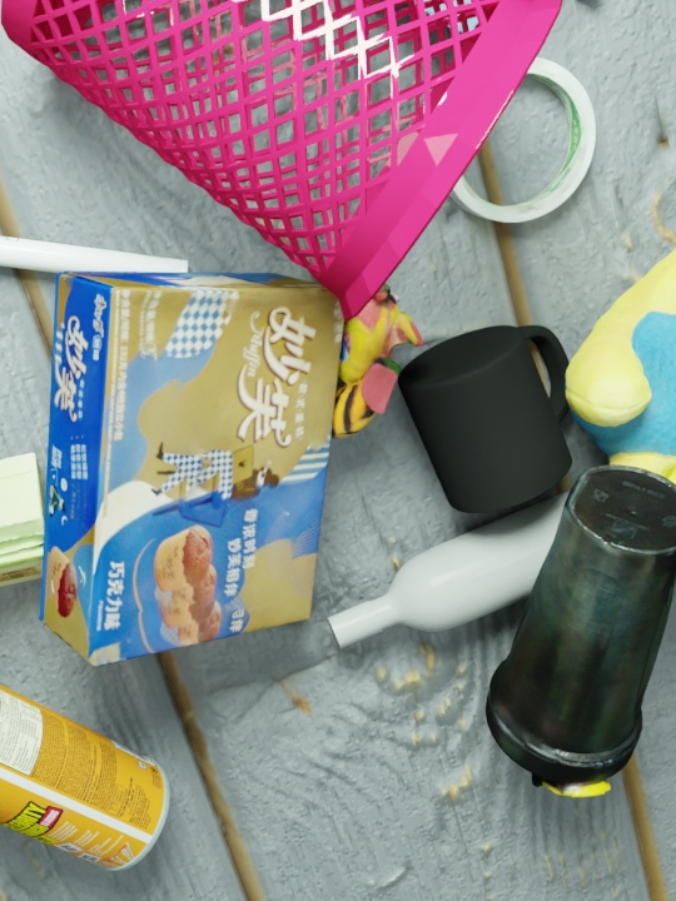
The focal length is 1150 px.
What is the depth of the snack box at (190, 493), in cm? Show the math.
Edges: (185, 274), (185, 647)
True size ≈ 21.2 cm
Apparent size = 647 - 274 = 373 px
Depth = focal length × true size / apparent size = 1150 × 21.2 / 373 = 65.4 cm
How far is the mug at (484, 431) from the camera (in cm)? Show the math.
Edges: (486, 327), (486, 516)
True size ≈ 11.5 cm
Apparent size = 516 - 327 = 189 px
Depth = focal length × true size / apparent size = 1150 × 11.5 / 189 = 70.0 cm
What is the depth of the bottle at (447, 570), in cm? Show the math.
Edges: (327, 620), (560, 521)
True size ≈ 16.1 cm
Apparent size = √((560 - 327)² + (620 - 521)²) = 253 px
Depth = focal length × true size / apparent size = 1150 × 16.1 / 253 = 73.2 cm
